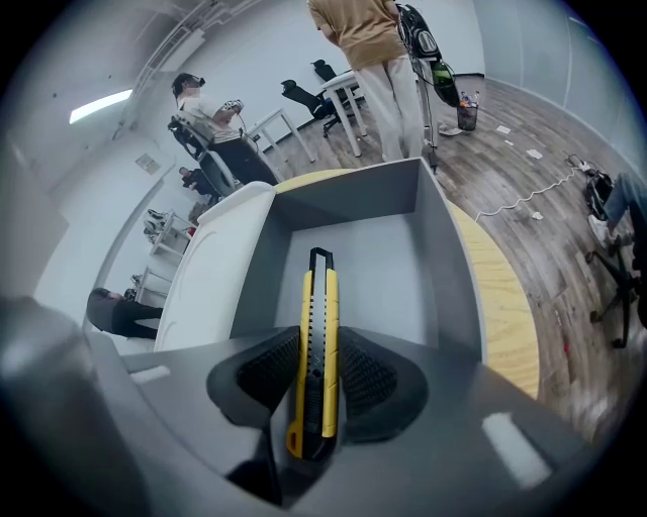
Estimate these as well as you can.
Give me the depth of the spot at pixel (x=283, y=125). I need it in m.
Roughly 2.493 metres.

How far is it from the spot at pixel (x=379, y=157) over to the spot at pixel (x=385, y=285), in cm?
Roughly 143.8 centimetres.

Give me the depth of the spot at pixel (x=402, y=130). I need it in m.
Roughly 0.760 metres.

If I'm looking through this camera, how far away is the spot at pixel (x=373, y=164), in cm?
Roughly 114.5 centimetres.

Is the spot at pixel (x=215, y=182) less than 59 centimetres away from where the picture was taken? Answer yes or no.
No.

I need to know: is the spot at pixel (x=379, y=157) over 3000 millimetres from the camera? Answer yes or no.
No.

